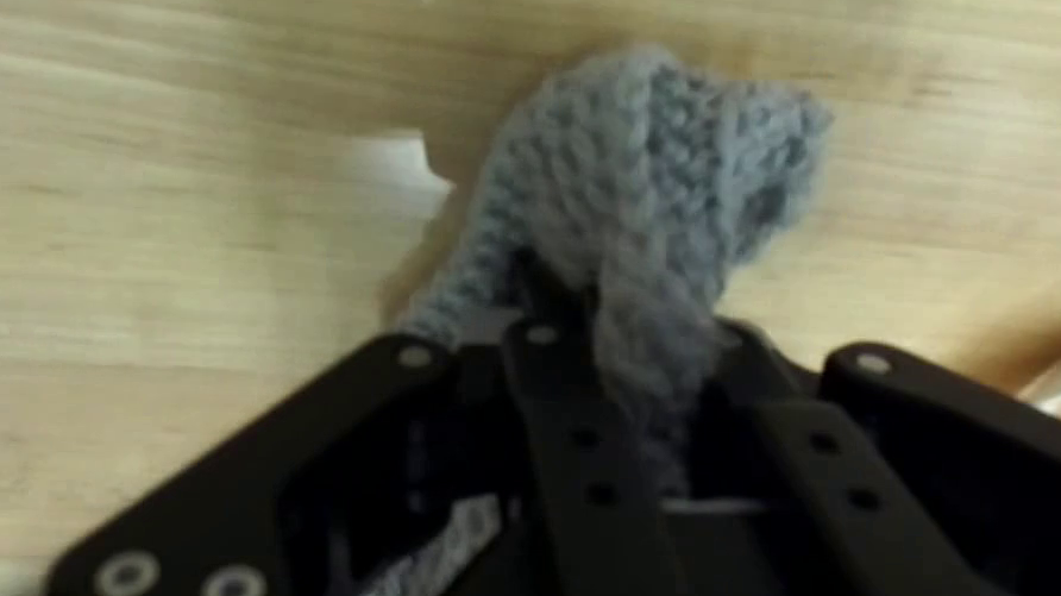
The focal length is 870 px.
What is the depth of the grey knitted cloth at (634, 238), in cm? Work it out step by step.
Actual span ≈ 4.3 cm
Edge pixels: (486, 160), (724, 286)
Span in pixels = sqrt((724 - 486)^2 + (286 - 160)^2) = 269 px
Distance from the camera = focal length * actual span / span in pixels = 870 * 4.3 / 269 = 13.9 cm
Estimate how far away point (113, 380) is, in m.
0.19
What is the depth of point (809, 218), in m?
0.17
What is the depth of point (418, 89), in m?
0.15
